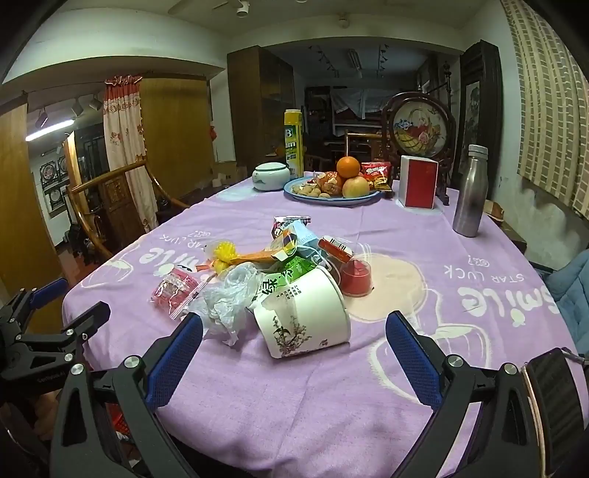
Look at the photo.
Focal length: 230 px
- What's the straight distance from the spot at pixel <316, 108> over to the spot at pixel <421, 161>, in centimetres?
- That's roughly 512.1 cm.
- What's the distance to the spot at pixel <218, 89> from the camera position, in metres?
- The depth is 2.074 m.
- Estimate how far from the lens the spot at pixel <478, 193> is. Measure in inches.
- Somewhere near 14.4 in.
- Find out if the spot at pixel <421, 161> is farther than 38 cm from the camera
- Yes.
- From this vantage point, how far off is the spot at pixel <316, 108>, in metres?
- Somewhere near 4.575 m.
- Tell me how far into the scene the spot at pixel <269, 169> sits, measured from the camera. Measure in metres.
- 0.739 m or so.
